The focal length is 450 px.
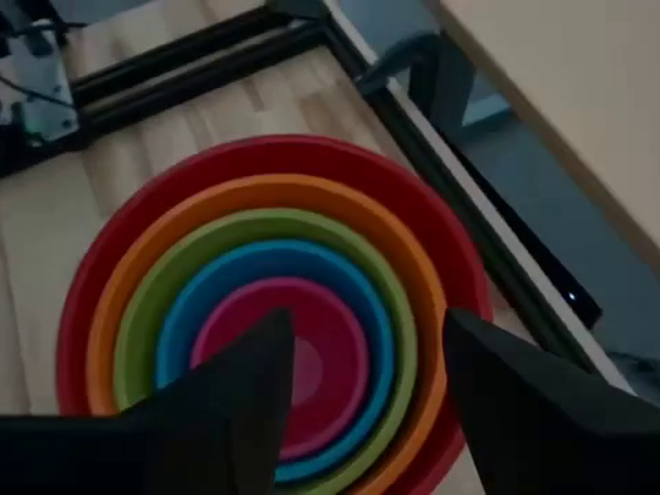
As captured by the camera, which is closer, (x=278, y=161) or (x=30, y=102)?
(x=278, y=161)

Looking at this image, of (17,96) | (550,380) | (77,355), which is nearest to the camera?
(550,380)

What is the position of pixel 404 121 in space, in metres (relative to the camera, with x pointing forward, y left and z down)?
(0.447, -0.074, -0.125)

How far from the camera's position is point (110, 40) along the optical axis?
1.714 feet

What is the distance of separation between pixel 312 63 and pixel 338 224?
0.873 ft

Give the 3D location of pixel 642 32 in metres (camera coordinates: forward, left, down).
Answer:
(0.430, -0.299, -0.206)

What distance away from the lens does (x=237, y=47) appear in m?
0.518

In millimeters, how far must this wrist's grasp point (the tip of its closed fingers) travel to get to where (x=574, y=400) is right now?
53

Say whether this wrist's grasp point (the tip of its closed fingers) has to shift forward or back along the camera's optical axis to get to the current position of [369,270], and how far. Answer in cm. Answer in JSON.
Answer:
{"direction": "forward", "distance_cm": 19.0}

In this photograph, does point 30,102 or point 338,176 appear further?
point 30,102

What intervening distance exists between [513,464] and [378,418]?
0.665 ft

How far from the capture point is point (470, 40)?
1.479 feet

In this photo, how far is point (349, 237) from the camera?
30.4 centimetres

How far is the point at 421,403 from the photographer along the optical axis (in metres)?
0.251

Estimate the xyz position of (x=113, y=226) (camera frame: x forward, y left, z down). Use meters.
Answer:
(0.300, 0.147, -0.014)

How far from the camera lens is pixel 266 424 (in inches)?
3.04

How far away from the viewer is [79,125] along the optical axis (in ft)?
1.465

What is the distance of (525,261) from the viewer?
0.372 m

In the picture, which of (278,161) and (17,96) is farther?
(17,96)

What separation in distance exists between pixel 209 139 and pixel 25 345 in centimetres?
25.1

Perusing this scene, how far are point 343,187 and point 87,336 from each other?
193 millimetres

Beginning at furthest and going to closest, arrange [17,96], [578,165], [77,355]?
[17,96] > [578,165] > [77,355]

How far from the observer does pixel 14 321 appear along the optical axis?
0.380 m

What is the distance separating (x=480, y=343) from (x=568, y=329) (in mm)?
304

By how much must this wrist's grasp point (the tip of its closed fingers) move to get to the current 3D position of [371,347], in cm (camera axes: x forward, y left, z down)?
(18.1, -1.8, 4.6)

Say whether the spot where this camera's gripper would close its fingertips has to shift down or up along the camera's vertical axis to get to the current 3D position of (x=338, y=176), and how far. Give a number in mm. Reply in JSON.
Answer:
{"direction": "up", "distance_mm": 70}

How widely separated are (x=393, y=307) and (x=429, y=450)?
0.282ft
